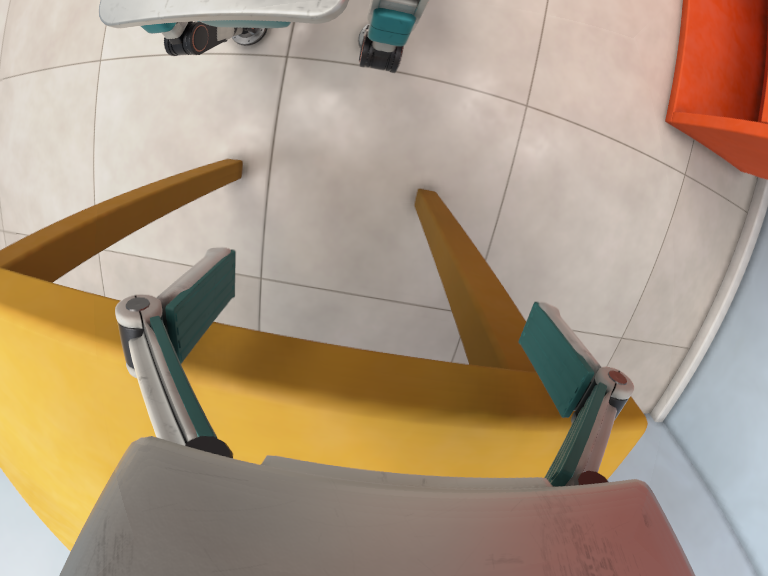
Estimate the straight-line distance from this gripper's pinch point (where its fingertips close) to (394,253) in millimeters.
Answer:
807

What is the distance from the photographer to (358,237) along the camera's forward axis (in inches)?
37.56

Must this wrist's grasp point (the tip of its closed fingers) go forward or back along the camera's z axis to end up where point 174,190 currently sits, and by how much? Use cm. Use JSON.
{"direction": "forward", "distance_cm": 37.6}

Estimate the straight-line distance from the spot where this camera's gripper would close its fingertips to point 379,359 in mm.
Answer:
37

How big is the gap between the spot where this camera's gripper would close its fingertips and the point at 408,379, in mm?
43

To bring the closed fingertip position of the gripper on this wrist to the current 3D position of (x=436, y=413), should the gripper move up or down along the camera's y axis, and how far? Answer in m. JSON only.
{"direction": "down", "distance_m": 0.053}

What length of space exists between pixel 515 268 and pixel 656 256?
51.8cm

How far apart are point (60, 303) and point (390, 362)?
20.3 centimetres

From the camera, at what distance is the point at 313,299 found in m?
1.031

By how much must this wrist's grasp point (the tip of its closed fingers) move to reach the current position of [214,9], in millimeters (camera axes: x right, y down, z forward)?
(-170, -283, 96)

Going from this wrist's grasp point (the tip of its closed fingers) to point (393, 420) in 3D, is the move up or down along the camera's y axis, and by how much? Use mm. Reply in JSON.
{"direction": "down", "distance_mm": 55}

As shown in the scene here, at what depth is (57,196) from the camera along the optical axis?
868 millimetres

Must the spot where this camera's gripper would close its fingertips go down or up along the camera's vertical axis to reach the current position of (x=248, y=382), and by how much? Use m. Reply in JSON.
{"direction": "down", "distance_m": 0.038}

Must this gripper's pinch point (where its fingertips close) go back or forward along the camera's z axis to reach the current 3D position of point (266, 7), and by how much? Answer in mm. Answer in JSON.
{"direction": "forward", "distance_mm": 100}

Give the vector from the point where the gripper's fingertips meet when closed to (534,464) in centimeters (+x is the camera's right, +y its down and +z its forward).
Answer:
(8.3, 9.4, 0.6)

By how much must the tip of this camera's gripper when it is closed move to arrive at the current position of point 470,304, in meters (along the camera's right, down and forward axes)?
(0.084, 0.011, 0.182)

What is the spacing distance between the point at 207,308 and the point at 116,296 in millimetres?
1222

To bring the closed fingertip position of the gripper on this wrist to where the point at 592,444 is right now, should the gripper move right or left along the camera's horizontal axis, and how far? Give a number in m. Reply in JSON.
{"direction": "right", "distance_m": 0.058}

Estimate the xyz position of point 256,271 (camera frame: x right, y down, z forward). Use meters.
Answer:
(-0.357, -0.046, 0.993)

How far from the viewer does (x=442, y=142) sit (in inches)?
33.41
